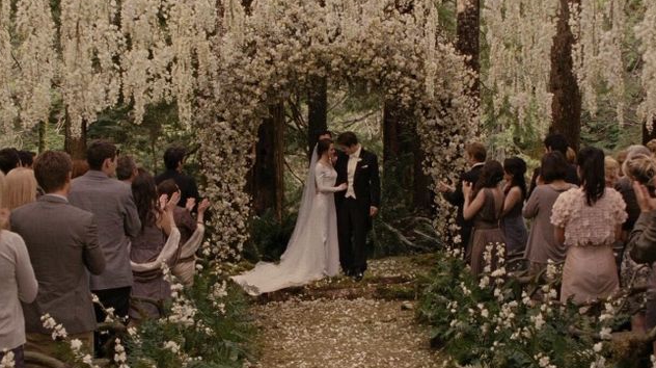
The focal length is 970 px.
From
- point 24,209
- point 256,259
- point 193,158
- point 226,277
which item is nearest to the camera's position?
point 24,209

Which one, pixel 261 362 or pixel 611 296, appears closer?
pixel 611 296

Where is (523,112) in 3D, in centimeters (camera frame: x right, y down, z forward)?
(237, -86, 1169)

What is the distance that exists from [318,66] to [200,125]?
1.72 m

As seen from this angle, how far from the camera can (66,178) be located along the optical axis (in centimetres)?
524

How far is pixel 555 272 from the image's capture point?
7.36 meters

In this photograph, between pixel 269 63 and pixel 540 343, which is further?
pixel 269 63

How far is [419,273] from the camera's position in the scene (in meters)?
11.6

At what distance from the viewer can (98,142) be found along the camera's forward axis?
21.1 feet

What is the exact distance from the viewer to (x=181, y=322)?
639 cm

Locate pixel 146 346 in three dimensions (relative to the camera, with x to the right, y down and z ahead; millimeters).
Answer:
(-1139, 1021, 6075)

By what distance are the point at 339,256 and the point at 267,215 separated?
199 cm

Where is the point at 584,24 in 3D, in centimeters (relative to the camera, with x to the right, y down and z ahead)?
(228, -141, 858)

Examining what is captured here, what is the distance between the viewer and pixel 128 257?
644 centimetres

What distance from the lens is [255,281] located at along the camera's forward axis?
11.8 metres

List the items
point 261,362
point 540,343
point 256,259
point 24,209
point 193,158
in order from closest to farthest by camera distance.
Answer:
point 24,209, point 540,343, point 261,362, point 256,259, point 193,158

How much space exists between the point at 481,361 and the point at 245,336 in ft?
7.63

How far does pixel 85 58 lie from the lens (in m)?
10.2

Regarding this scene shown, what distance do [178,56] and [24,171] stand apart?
6390 millimetres

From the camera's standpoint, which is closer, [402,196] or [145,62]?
[145,62]

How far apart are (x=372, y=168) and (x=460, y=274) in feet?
7.96

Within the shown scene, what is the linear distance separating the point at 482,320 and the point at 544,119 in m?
3.74

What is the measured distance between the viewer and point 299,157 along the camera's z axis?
66.3 feet
